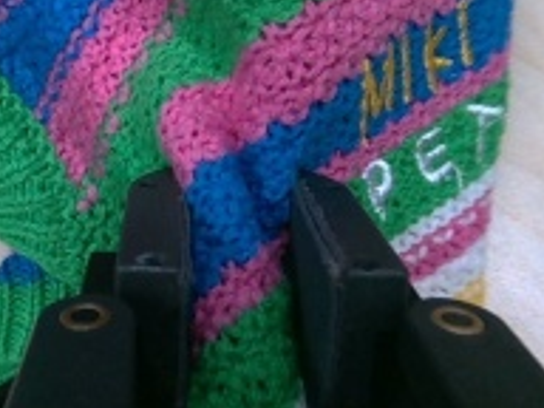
Tell me how far into the scene the knit located at [239, 208] sits, measured from the camera. -> 9 centimeters
Check whether the distance from the camera to the point at [97, 313] exceeds 10 centimeters. Write 1 for yes and 0 for no. -> 0
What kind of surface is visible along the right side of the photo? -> A pale, off-white surface
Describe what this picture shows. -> Two black gripper fingers are pinching a striped knitted item in green, pink and blue, with yellow and white stitched lettering on it.
What's the straight distance from the point at [386, 162] over to the knit located at [239, 208]? -> 3 centimeters
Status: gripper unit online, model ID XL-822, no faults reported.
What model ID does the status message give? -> XL-822
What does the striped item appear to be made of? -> Knitted yarn
So how far away from us is the point at [483, 330] in this picture? -> 7 centimeters
